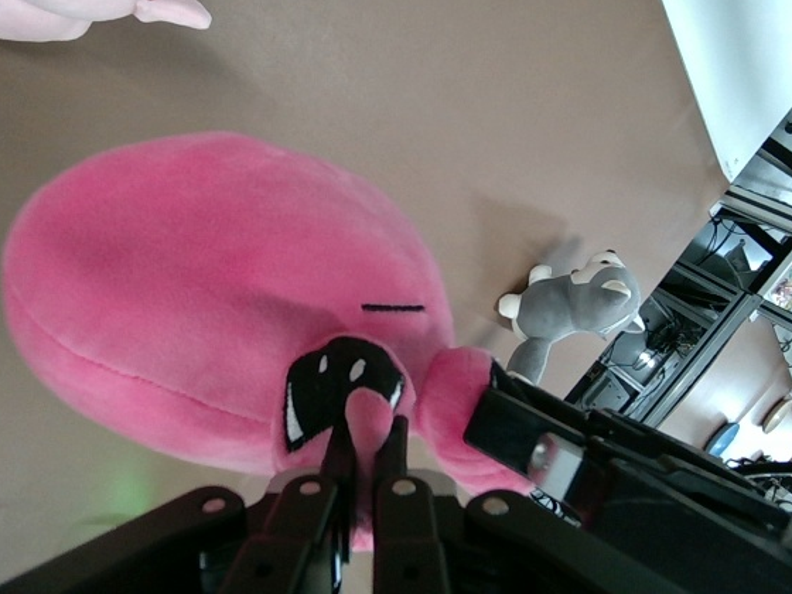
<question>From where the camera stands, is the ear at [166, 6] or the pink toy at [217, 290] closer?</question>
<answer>The pink toy.</answer>
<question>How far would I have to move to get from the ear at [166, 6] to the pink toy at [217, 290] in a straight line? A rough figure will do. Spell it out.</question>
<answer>Twenty-one centimetres.</answer>
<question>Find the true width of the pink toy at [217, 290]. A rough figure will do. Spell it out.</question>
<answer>Sixteen centimetres.</answer>
